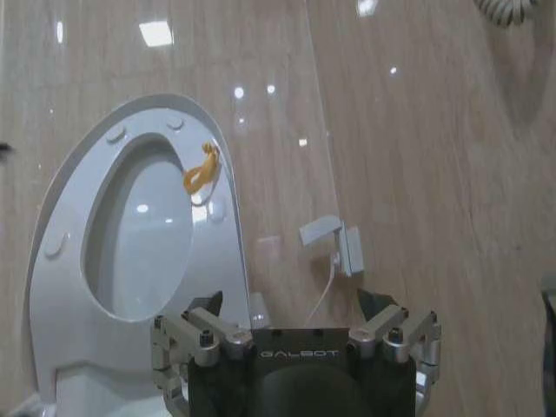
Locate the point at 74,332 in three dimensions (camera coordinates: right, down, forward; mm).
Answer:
(-350, 154, 474)

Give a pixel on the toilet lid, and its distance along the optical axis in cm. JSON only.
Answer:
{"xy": [46, 208], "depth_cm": 55.8}

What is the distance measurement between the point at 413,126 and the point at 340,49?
1.248 feet

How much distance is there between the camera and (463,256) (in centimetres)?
37.9

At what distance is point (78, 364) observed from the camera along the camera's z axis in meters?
0.472

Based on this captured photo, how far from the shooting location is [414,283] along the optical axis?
511mm

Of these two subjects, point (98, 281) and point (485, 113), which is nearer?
point (485, 113)

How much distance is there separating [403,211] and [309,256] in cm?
39.0

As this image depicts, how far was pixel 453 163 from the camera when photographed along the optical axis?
38.1 cm

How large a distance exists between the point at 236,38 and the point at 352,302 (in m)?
0.789

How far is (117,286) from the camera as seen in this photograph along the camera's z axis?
558mm

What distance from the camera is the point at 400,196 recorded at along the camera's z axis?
527 mm

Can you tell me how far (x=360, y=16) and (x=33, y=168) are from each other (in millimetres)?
1025

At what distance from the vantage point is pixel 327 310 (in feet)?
2.746

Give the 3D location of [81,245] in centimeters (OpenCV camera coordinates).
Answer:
(-37.1, 4.6, 52.1)

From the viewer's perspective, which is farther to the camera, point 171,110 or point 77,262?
point 171,110

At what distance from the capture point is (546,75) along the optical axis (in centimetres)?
25.3

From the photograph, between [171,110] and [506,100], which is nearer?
[506,100]
